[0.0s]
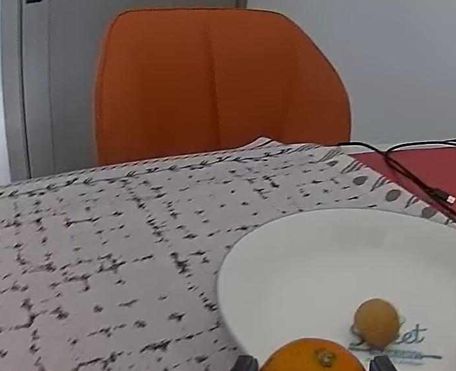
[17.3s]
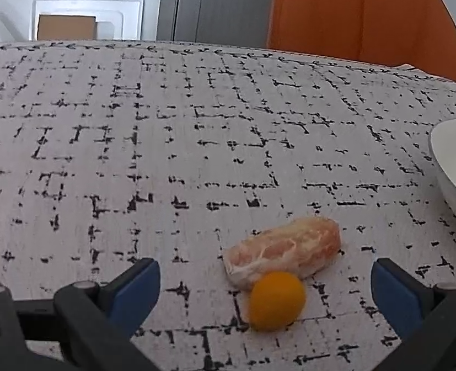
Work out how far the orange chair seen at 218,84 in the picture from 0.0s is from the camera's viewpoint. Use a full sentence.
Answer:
Measured from the camera, the orange chair seen at 218,84 in the picture from 0.0s is 84.0 centimeters away.
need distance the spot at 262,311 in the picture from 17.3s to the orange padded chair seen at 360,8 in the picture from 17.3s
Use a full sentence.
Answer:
The segment joining the spot at 262,311 in the picture from 17.3s and the orange padded chair seen at 360,8 in the picture from 17.3s has a length of 76.5 centimeters.
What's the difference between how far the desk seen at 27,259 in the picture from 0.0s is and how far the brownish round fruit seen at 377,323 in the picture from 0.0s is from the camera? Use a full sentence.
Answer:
The distance from the camera to the desk seen at 27,259 in the picture from 0.0s minus the distance to the brownish round fruit seen at 377,323 in the picture from 0.0s comes out to 8.6 centimeters.
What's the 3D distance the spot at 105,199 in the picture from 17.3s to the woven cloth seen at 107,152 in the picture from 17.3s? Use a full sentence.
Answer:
Measured point to point, the spot at 105,199 in the picture from 17.3s and the woven cloth seen at 107,152 in the picture from 17.3s are 4.7 centimeters apart.
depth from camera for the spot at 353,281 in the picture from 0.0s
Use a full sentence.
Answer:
The depth of the spot at 353,281 in the picture from 0.0s is 31.2 centimeters.
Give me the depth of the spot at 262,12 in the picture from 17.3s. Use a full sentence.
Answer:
Relative to the camera, the spot at 262,12 in the picture from 17.3s sits at a depth of 162.5 centimeters.
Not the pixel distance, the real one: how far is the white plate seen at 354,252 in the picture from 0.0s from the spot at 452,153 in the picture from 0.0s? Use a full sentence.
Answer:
Measured in 3D, the distance from the white plate seen at 354,252 in the picture from 0.0s to the spot at 452,153 in the picture from 0.0s is 40.1 centimeters.
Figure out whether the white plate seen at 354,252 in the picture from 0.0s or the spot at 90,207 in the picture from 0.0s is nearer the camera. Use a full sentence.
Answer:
Checking the spot at 90,207 in the picture from 0.0s against the white plate seen at 354,252 in the picture from 0.0s, the one with less depth is the white plate seen at 354,252 in the picture from 0.0s.
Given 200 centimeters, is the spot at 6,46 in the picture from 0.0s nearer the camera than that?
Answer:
Yes.
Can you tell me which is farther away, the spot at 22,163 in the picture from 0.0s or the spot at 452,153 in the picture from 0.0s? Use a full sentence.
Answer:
Comparing how far the spot at 22,163 in the picture from 0.0s and the spot at 452,153 in the picture from 0.0s are from the camera, the farther is the spot at 22,163 in the picture from 0.0s.
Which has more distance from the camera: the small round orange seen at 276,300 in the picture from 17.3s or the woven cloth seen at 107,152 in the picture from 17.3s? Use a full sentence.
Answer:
Comparing the woven cloth seen at 107,152 in the picture from 17.3s with the small round orange seen at 276,300 in the picture from 17.3s, the object at greater depth is the woven cloth.
